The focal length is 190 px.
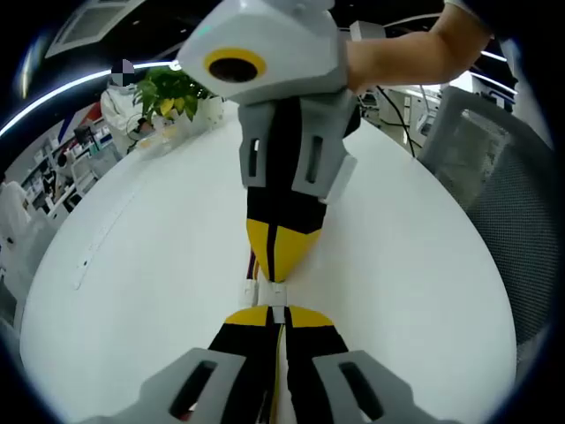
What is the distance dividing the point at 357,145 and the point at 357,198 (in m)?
0.17

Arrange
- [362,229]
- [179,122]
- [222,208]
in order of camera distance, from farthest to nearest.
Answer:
[179,122] → [222,208] → [362,229]

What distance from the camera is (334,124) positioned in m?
0.09

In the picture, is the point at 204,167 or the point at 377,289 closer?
the point at 377,289

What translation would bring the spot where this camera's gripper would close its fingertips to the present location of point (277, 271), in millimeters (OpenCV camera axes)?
(0, -14, 5)

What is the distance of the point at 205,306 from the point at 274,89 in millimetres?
162

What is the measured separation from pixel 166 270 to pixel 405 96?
3828 millimetres

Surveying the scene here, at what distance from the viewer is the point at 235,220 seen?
0.671ft

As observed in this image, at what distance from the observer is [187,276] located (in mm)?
157

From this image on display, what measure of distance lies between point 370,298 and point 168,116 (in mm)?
680

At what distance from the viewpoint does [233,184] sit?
0.26 m

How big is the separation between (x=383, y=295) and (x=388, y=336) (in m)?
0.03

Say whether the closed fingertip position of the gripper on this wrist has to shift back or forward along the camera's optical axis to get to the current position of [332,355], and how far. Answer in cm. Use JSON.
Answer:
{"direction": "back", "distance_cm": 7.0}

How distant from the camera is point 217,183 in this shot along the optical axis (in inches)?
10.76

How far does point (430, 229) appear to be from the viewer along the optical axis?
5.96 inches

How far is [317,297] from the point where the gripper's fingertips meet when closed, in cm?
3.1

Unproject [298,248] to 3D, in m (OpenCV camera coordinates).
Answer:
(0.011, 0.018, 0.115)

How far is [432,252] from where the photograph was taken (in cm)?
13.3

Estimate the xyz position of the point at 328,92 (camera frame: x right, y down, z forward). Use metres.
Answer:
(0.026, -0.069, 0.081)

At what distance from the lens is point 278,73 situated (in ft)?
0.22

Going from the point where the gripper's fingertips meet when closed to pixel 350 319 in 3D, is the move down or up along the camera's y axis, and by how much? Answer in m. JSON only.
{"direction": "down", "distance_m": 0.020}

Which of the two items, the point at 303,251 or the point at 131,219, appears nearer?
the point at 303,251

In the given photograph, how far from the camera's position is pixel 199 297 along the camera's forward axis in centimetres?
14.0

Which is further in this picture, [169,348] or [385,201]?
[385,201]

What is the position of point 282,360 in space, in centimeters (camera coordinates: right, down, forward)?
(0.2, 9.4, 9.9)

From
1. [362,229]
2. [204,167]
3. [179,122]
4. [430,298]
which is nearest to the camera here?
[430,298]

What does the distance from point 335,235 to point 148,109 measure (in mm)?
738
